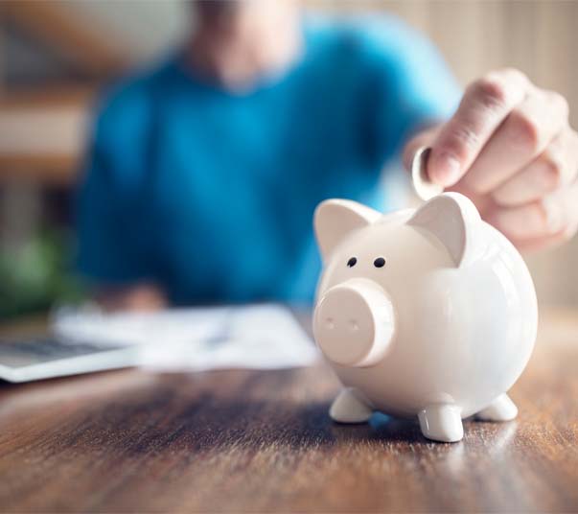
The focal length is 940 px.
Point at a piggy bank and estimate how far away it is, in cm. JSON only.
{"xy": [423, 314], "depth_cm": 47.6}
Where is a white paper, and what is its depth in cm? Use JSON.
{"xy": [198, 337], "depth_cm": 76.9}
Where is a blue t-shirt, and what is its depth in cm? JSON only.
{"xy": [250, 164], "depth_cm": 118.1}
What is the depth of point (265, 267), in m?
1.181
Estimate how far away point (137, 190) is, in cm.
123.4
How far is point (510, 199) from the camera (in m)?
0.561
